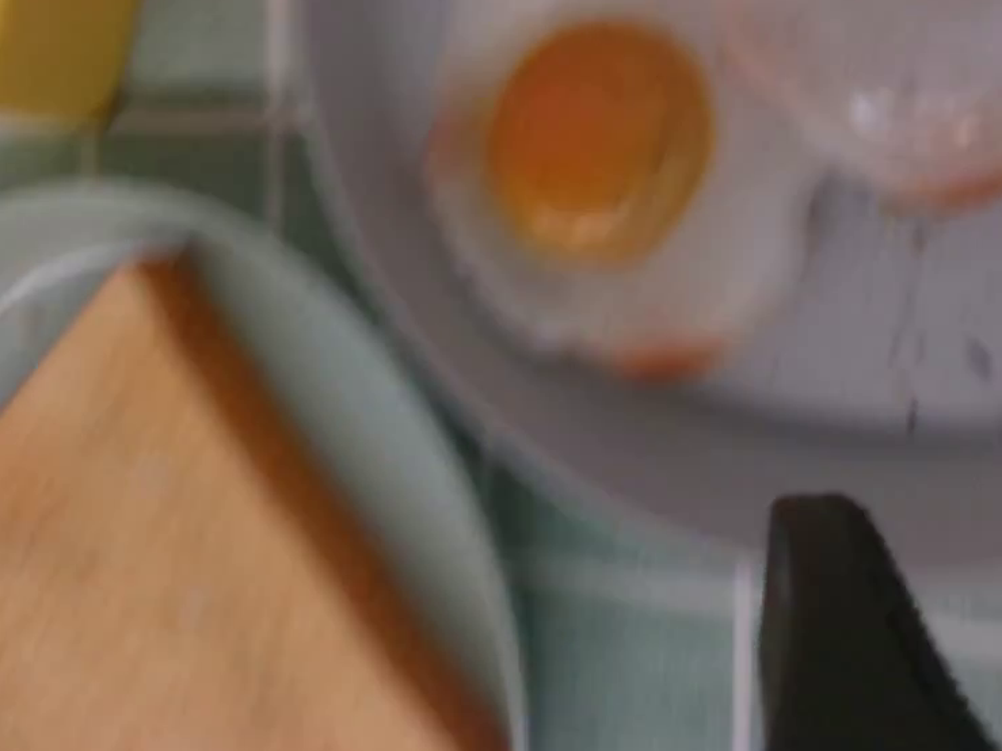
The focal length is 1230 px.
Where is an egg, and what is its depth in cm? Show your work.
Pixel: (618, 178)
Edge pixels: (434, 208), (719, 52)
Size in the image = √((719 − 434)² + (208 − 52)²) = 325 px
Physical size ≈ 5.8 cm
Depth = focal length × physical size ÷ size in the image = 1230 × 5.8 ÷ 325 = 22.0 cm
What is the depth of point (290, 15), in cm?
22.2
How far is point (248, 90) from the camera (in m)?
0.250
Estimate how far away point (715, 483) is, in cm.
19.7
